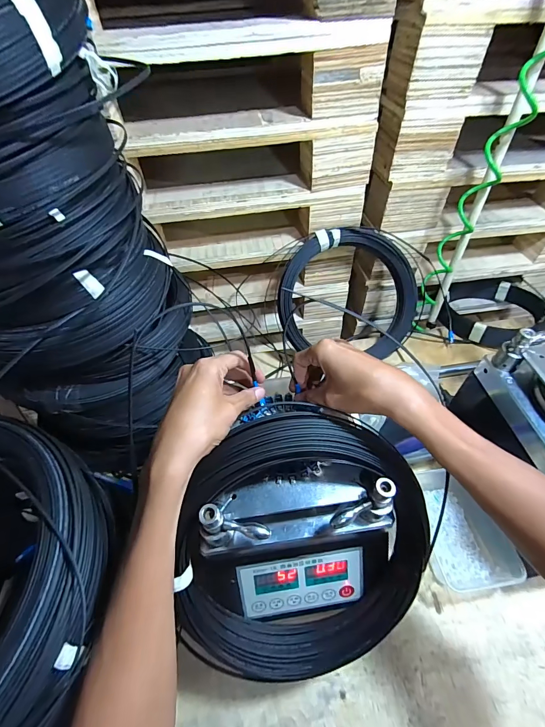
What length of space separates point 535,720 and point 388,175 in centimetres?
88.4

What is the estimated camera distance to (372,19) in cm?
50.2

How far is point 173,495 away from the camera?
0.275 m

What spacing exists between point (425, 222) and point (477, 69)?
0.253 metres

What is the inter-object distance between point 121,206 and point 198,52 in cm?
28.2

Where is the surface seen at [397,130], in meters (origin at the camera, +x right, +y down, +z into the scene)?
(0.230, -0.428, 0.620)

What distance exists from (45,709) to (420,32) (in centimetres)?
92.0

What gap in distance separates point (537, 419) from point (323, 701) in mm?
474

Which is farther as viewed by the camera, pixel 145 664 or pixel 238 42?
pixel 238 42

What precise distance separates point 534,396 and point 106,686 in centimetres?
56.1

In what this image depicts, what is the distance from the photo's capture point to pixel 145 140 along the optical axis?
57.2 cm

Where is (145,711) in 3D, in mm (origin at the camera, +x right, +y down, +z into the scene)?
(-96, 263, 244)

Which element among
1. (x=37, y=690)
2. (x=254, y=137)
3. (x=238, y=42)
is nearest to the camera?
(x=37, y=690)

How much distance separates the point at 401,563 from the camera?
0.383 m

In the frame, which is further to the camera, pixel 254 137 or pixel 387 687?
pixel 254 137

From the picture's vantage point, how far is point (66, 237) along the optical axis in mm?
402

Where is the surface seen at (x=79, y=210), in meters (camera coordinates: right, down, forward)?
(-0.235, -0.185, 0.408)

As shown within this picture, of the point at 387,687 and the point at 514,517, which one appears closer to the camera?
the point at 514,517

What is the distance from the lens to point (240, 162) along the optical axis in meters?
0.731

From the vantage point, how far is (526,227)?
0.775 meters

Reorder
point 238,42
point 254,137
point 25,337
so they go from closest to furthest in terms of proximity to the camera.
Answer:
point 25,337
point 238,42
point 254,137

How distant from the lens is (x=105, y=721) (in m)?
0.231

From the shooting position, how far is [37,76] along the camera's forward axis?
0.311 metres
